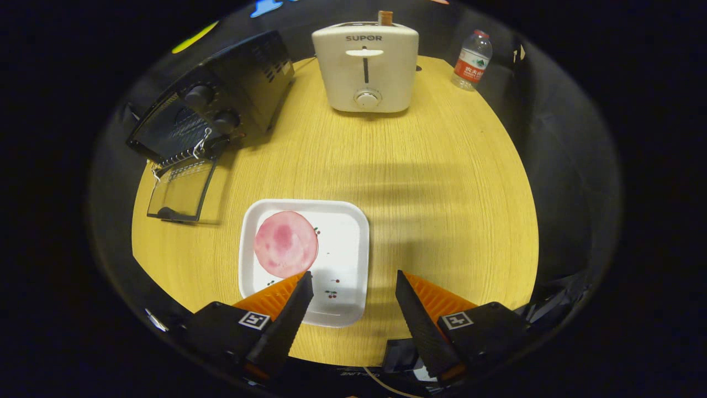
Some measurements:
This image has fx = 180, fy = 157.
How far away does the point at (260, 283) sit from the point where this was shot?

6.4 inches, roughly.

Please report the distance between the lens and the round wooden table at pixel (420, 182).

The round wooden table at pixel (420, 182) sits about 7.9 inches away.

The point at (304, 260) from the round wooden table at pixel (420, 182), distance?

Roughly 6.4 inches in a straight line.

